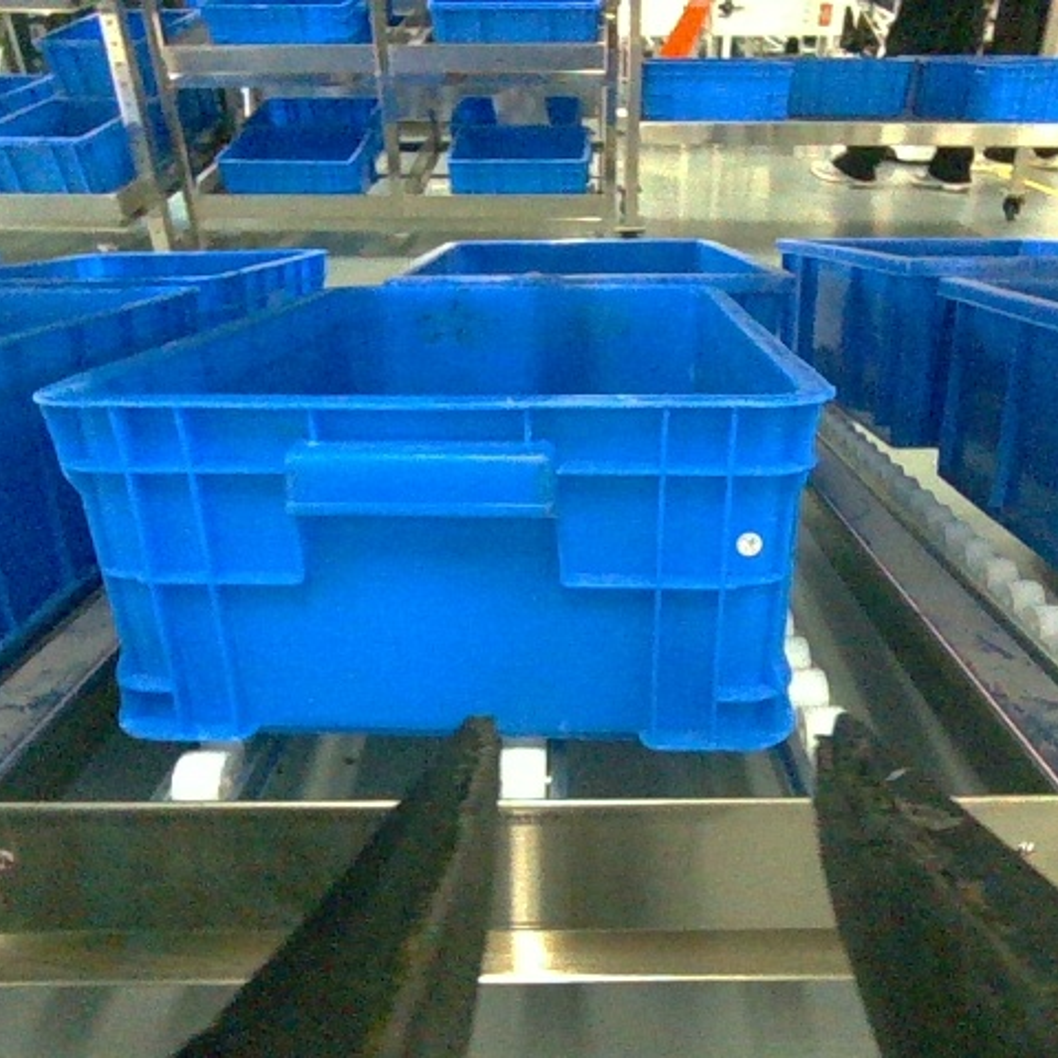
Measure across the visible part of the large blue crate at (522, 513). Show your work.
True span ~ 29.1 cm
Edges: (87, 506), (796, 519)
Span in pixels = sqrt((796 - 87)**2 + (519 - 506)**2) = 709 px
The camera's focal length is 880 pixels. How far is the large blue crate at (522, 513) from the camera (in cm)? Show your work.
Distance = focal length * true span / span in pixels = 880 * 29.1 / 709 = 36.1 cm
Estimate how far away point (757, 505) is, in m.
0.348
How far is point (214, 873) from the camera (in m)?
0.342
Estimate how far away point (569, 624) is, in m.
0.373
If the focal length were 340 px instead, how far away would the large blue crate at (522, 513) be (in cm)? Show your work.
Distance = focal length * true span / span in pixels = 340 * 29.1 / 709 = 14.0 cm
